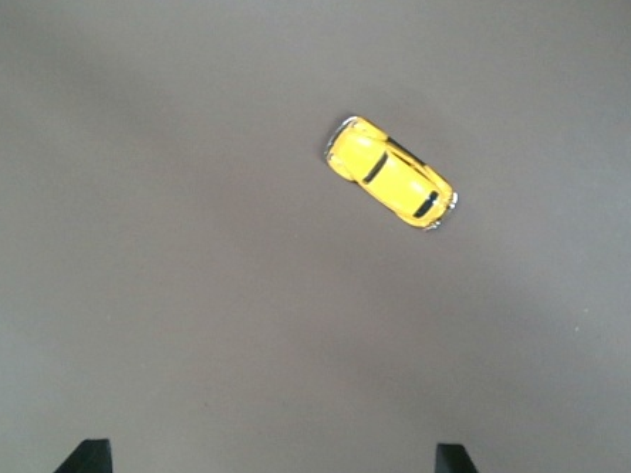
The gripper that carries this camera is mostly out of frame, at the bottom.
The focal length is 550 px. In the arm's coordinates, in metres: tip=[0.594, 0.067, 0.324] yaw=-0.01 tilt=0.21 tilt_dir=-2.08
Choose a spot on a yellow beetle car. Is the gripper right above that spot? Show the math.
Yellow beetle car: at (363, 154)
Spot straight below the gripper: (336, 213)
Offset right in the image ≈ 0.021 m
Offset up in the image ≈ 0.055 m
Image right, in the arm's axes = (cos(yaw), sin(yaw)) = (cos(-0.01), sin(-0.01)) = (1.000, -0.010)
Image up, in the arm's axes = (-sin(yaw), cos(yaw)) = (0.010, 1.000)
Move = offset right × image right + offset up × image up = 0.021 × (1.000, -0.010) + 0.055 × (0.010, 1.000) = (0.022, 0.055) m
Goal = tip + move = (0.594, 0.067) + (0.022, 0.055) = (0.616, 0.122) m
Distance to move = √(0.022² + 0.055²) = 0.059 m
Lined up (within 0.02 m)? 0.059 ≥ 0.02, so no
